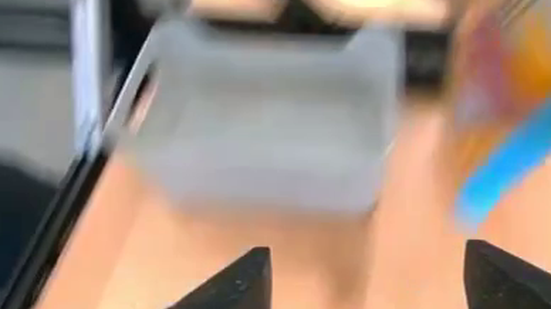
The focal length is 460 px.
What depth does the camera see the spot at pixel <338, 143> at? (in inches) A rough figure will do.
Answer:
15 in
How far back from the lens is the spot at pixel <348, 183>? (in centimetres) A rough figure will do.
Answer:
30 cm
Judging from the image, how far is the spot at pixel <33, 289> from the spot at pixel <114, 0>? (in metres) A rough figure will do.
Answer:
0.24 m
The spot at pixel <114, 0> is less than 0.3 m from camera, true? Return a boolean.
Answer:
false
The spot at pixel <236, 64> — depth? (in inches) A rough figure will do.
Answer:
16 in
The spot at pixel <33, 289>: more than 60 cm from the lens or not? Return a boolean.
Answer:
false
